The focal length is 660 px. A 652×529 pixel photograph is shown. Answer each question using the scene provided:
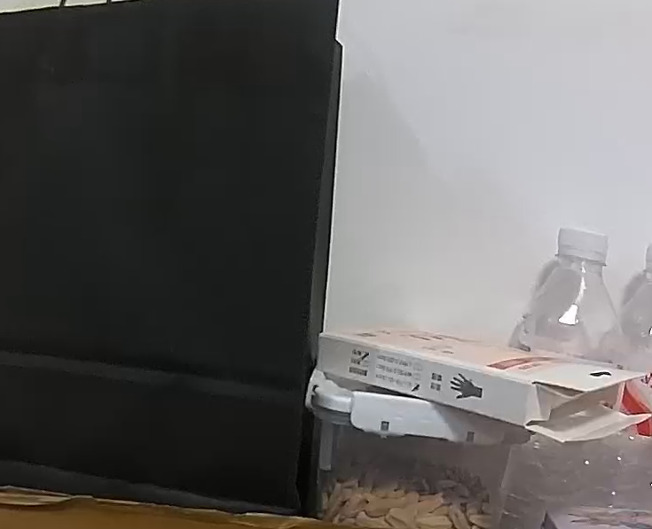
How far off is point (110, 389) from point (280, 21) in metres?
0.204

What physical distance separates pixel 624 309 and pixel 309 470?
238 mm

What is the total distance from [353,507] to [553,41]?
328mm

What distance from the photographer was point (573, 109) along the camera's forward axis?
0.415 metres

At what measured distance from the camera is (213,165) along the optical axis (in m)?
0.316

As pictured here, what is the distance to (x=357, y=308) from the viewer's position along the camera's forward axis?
43.0 cm

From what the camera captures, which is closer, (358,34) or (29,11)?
(29,11)

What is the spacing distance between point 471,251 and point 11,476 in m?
0.313

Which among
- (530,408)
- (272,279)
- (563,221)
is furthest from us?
(563,221)

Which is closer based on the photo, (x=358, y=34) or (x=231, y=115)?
(x=231, y=115)

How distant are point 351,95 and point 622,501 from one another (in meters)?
0.311

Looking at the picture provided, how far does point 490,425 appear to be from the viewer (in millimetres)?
304

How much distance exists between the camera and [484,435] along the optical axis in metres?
0.307

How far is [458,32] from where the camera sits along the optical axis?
0.420 metres

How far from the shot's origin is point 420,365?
0.315m

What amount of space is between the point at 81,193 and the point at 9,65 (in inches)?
3.72

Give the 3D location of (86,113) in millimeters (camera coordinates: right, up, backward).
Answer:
(-122, 84, -326)

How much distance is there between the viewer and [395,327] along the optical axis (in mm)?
425

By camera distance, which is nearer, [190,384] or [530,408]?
[530,408]

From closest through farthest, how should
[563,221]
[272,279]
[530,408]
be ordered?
1. [530,408]
2. [272,279]
3. [563,221]

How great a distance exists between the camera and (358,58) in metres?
0.426

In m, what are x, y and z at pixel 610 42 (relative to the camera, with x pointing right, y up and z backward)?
(0.194, 0.163, -0.411)

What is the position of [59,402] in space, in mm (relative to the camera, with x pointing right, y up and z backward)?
(-142, -69, -326)
